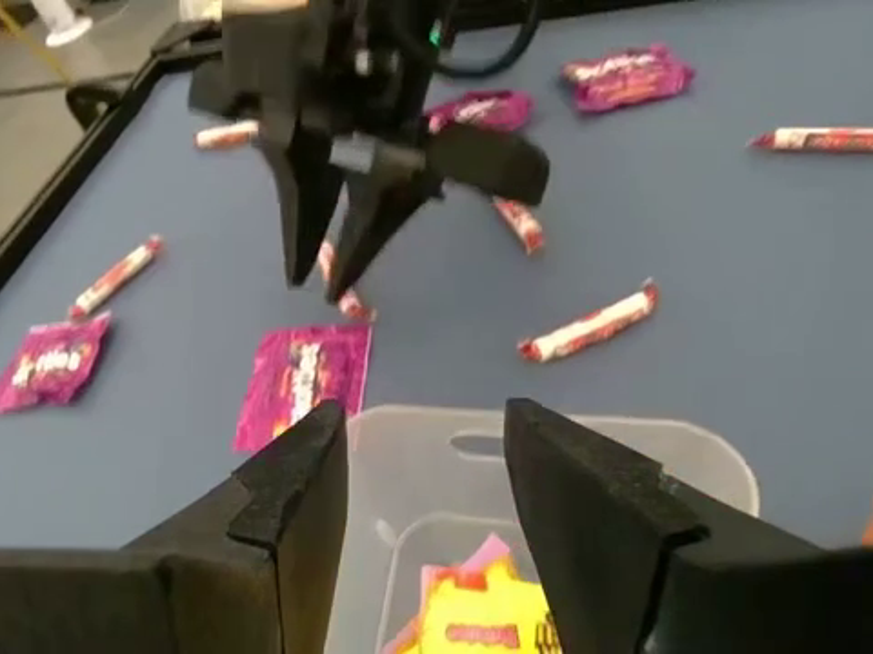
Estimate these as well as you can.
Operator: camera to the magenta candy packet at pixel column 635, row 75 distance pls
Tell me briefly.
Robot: Close to 426 mm.
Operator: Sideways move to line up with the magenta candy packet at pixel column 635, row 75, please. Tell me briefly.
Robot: It comes to 180 mm right.
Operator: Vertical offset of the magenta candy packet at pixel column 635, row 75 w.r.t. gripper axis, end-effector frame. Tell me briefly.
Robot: 86 mm up relative to the gripper axis.
